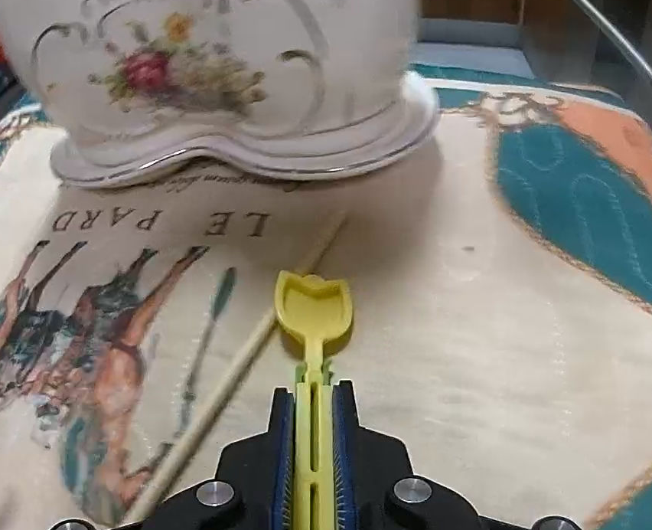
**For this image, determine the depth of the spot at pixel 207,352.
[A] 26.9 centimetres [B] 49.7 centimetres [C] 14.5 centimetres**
[C]

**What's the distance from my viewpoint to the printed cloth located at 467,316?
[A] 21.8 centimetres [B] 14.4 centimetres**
[B]

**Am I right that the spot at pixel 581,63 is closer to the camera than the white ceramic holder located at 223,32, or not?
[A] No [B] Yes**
[A]

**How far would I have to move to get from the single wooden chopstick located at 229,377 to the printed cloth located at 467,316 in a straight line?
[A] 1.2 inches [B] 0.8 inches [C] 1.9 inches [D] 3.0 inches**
[D]

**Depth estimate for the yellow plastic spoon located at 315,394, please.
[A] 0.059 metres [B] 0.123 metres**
[B]

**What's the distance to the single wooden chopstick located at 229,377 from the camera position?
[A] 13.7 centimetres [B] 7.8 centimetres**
[A]

